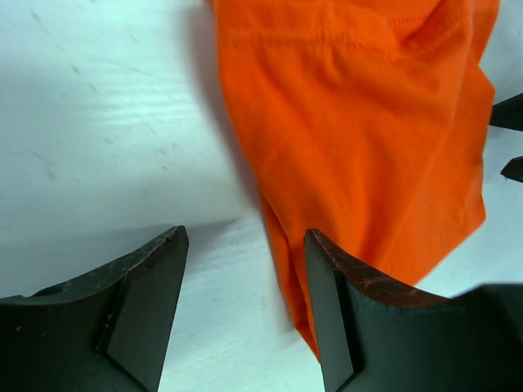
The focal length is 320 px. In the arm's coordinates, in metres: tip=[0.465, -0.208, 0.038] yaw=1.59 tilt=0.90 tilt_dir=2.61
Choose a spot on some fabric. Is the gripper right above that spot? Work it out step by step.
Fabric: at (358, 100)
Going straight down, the gripper lands at: (226, 227)
Error right in the picture ≈ 0.060 m
Error up in the picture ≈ 0.064 m
Picture right, in the arm's axes = (cos(yaw), sin(yaw)) = (cos(1.59), sin(1.59)) = (-0.019, 1.000)
Picture up, in the arm's axes = (-sin(yaw), cos(yaw)) = (-1.000, -0.019)
Move = error right × picture right + error up × picture up = 0.060 × (-0.019, 1.000) + 0.064 × (-1.000, -0.019) = (-0.065, 0.059) m
New position = tip + move = (0.465, -0.208) + (-0.065, 0.059) = (0.400, -0.149) m
Distance to move = √((-0.065)² + 0.059²) = 0.088 m
Lined up (within 0.02 m)? 0.088 ≥ 0.02, so no
